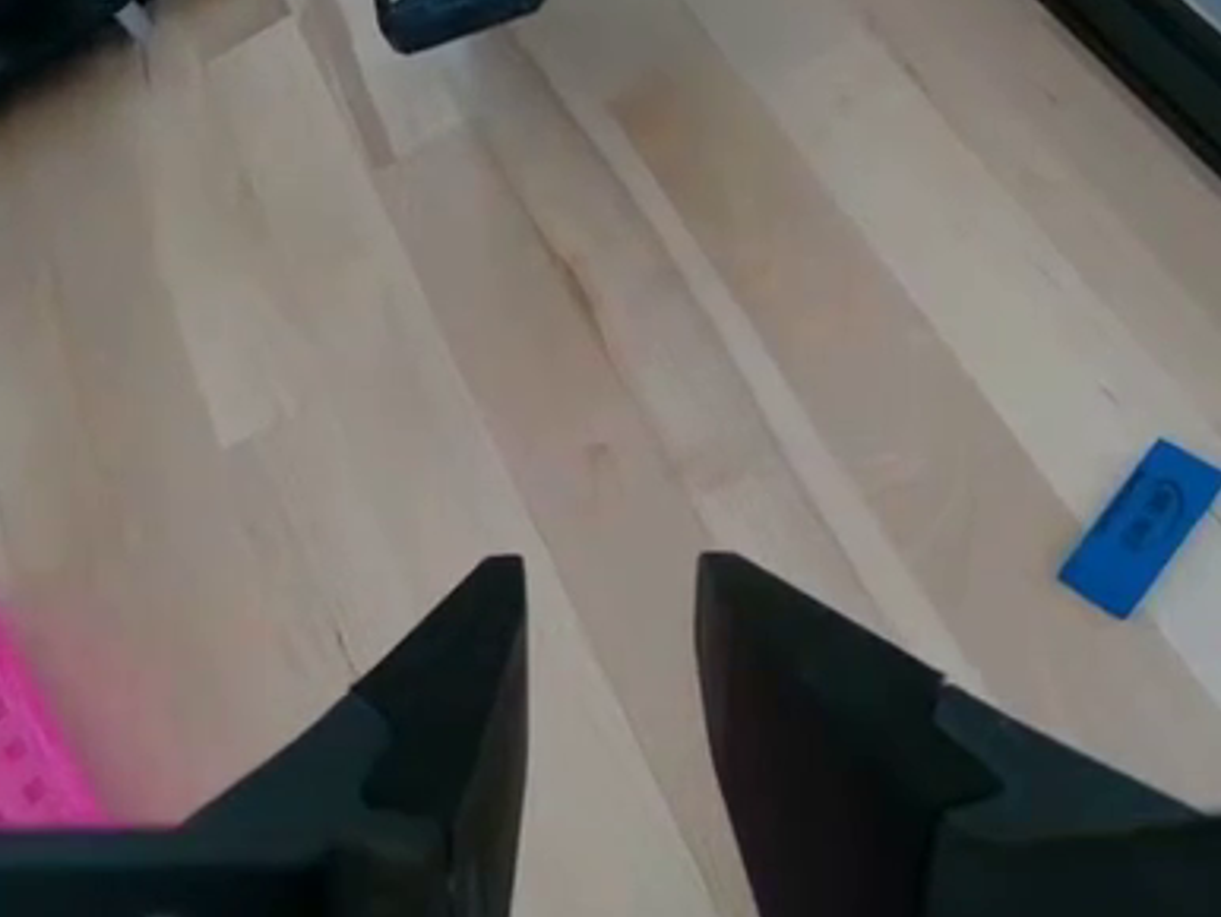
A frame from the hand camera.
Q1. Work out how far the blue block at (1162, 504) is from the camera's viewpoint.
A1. about 28.1 centimetres

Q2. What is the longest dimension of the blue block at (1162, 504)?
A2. about 5.0 centimetres

